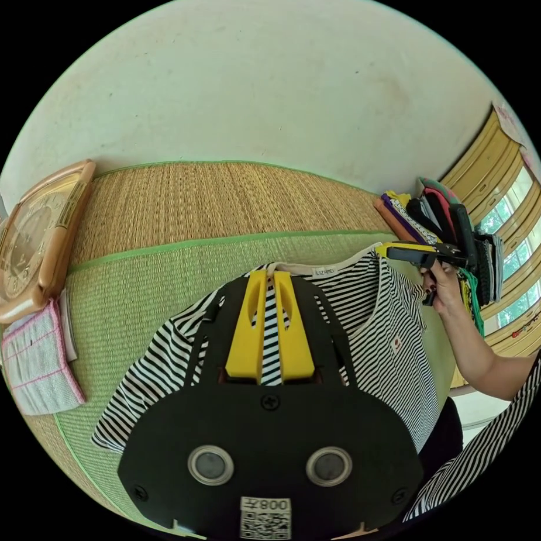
| the point at (165, 161) depth (from camera) | 16in. |
| the point at (382, 200) z-depth | 29in. |
| Euclidean distance the point at (226, 192) to the point at (140, 369) | 18in. |
| lens-to-point at (150, 402) distance | 6in. |
